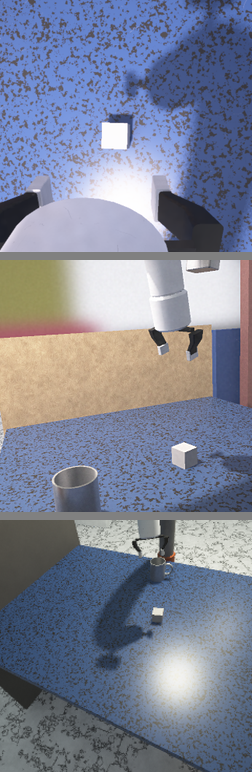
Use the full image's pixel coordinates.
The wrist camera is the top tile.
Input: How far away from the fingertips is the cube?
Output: 21.1 cm
